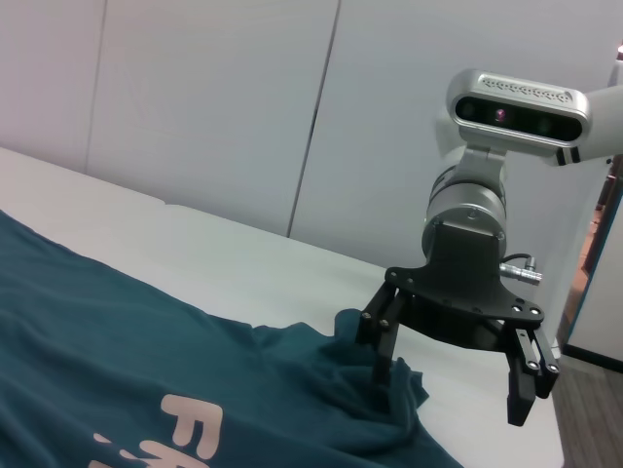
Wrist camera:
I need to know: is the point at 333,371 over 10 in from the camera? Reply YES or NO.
YES

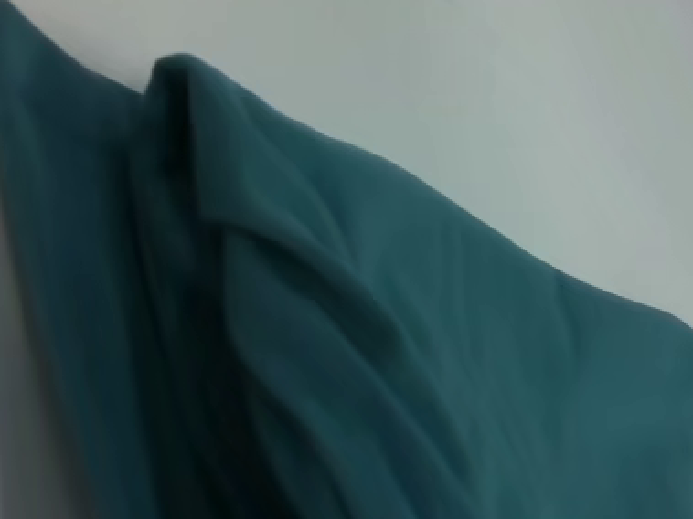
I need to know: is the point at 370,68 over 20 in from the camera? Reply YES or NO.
NO

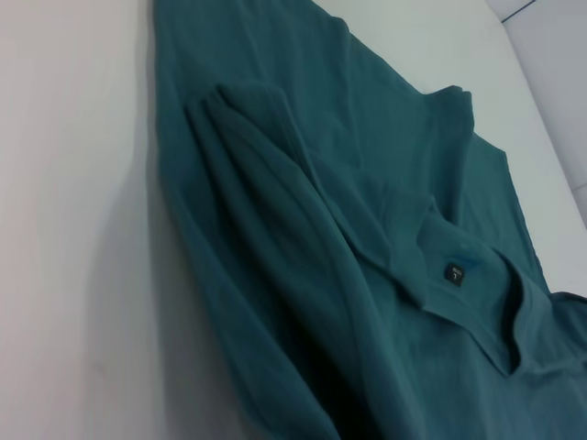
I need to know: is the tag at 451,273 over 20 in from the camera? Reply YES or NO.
NO

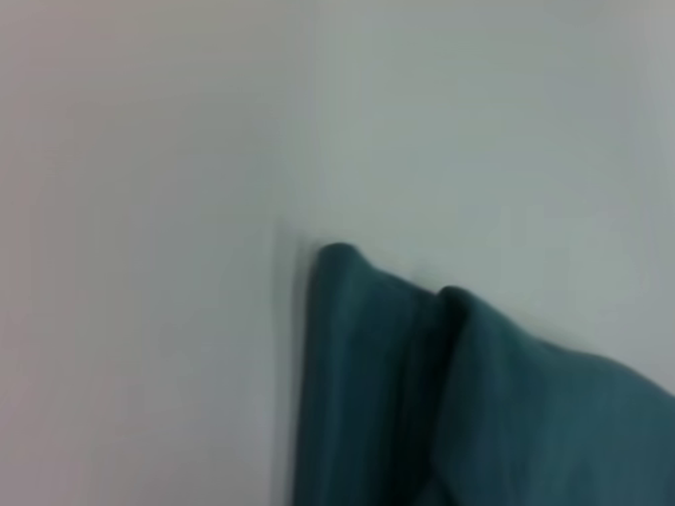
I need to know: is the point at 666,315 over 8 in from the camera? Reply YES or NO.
YES

